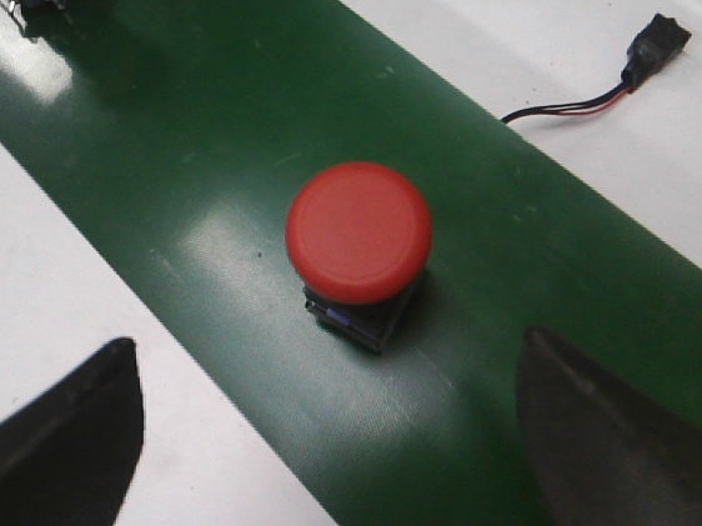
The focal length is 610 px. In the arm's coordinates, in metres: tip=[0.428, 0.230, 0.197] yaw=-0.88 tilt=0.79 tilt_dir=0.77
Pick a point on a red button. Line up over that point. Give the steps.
Red button: pixel (359, 225)
Spot straight below the gripper: (367, 430)
Gap right in the picture ≈ 0.003 m
Gap up in the picture ≈ 0.047 m
Picture right, in the arm's axes = (cos(yaw), sin(yaw)) = (cos(-0.88), sin(-0.88)) = (0.637, -0.771)
Picture up, in the arm's axes = (-sin(yaw), cos(yaw)) = (0.771, 0.637)
Move = gap right × picture right + gap up × picture up = 0.003 × (0.637, -0.771) + 0.047 × (0.771, 0.637) = (0.038, 0.028) m
Goal = tip + move = (0.428, 0.230) + (0.038, 0.028) = (0.466, 0.258) m
Length of the move = √(0.038² + 0.028²) = 0.047 m
Already lined up (within 0.02 m)? 0.047 ≥ 0.02, so no
